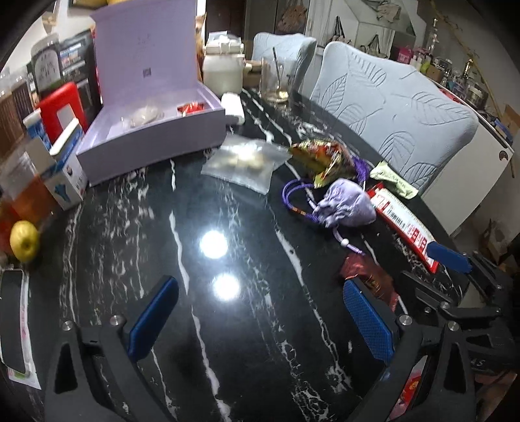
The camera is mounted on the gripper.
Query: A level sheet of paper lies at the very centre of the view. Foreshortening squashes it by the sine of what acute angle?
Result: around 50 deg
